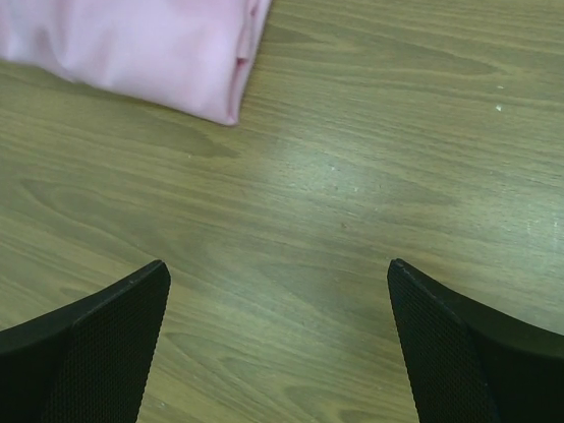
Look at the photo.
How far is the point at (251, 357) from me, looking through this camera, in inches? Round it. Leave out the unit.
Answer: 10
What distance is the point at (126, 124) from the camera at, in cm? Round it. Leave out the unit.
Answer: 29
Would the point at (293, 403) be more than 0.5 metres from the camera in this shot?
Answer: nope
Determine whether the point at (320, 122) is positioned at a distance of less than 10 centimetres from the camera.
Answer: nope
